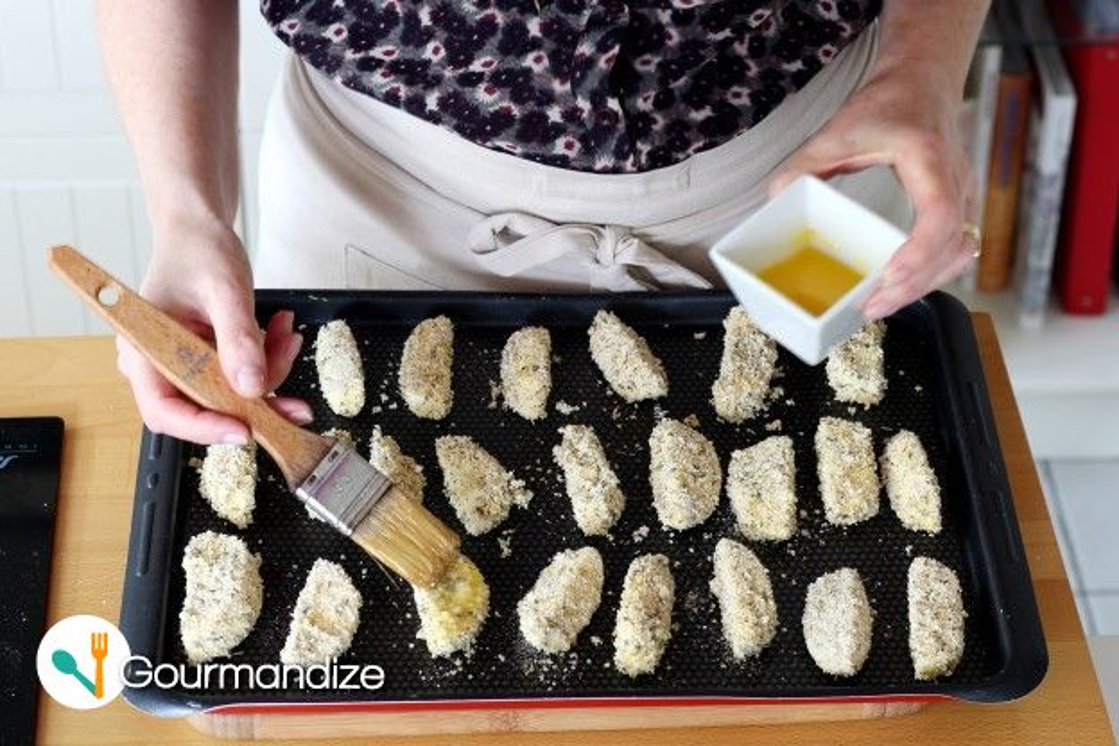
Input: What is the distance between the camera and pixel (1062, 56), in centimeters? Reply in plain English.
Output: The distance from the camera to pixel (1062, 56) is 146.9 cm.
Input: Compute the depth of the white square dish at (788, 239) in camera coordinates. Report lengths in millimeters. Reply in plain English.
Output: Relative to the camera, the white square dish at (788, 239) sits at a depth of 972 mm.
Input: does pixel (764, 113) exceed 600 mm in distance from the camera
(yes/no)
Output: yes
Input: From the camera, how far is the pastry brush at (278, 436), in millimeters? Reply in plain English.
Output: Seen from the camera, the pastry brush at (278, 436) lies at a depth of 959 mm.
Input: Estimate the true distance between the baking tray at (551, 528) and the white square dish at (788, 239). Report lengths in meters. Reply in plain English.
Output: Measured point to point, the baking tray at (551, 528) and the white square dish at (788, 239) are 0.169 m apart.
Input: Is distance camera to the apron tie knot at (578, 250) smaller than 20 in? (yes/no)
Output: no
